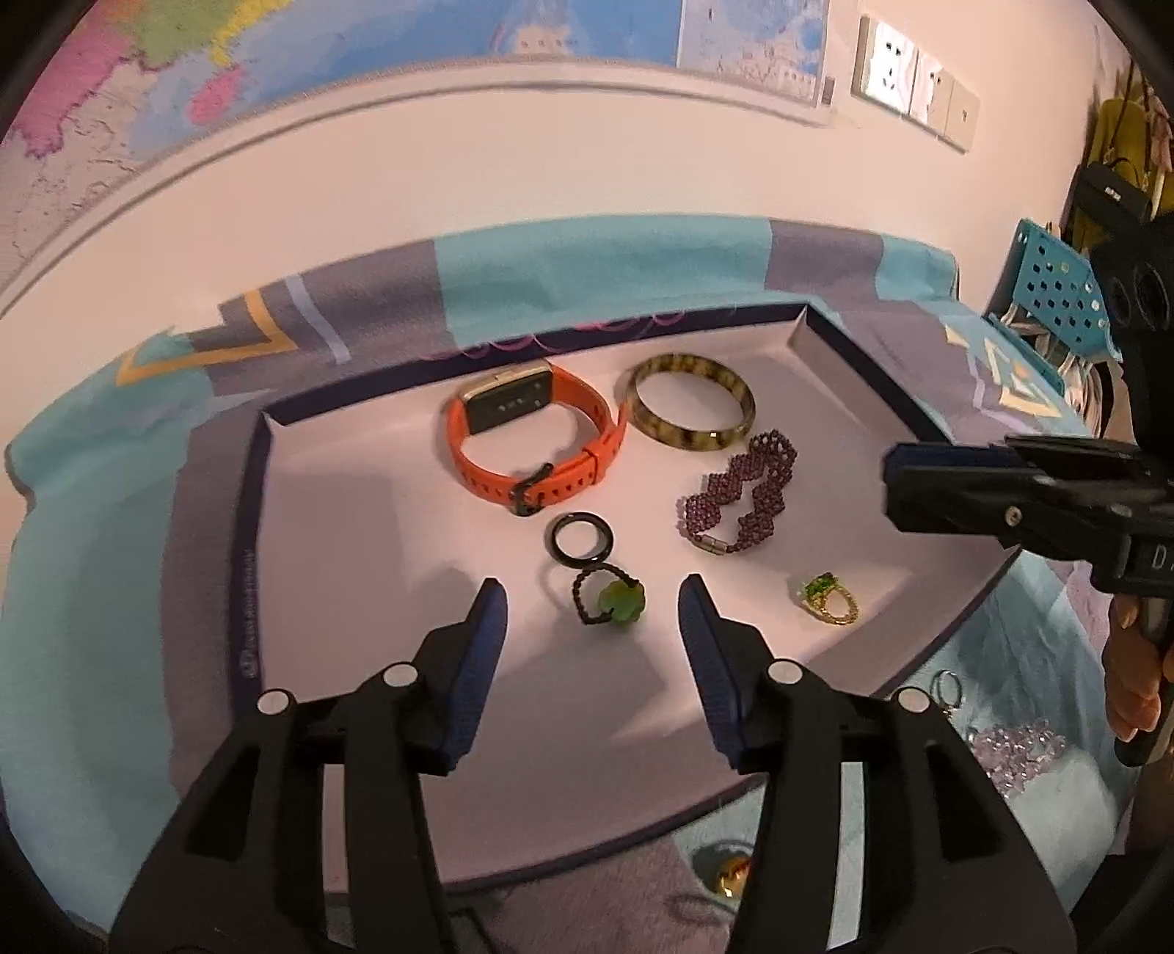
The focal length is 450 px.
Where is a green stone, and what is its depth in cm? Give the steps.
Position in the image: (621, 601)
Endpoints: (598, 602), (645, 602)
Size in the image = 645 - 598 = 47 px
True size: about 1.5 cm
Depth = focal length * true size / size in the image = 450 * 1.5 / 47 = 14.4 cm
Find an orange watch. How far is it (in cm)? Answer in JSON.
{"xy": [499, 398], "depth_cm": 18.3}
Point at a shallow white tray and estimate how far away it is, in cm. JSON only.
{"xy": [593, 750], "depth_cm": 11.5}
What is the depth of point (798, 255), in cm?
32.4
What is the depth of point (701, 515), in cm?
16.8
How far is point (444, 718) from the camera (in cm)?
6.9
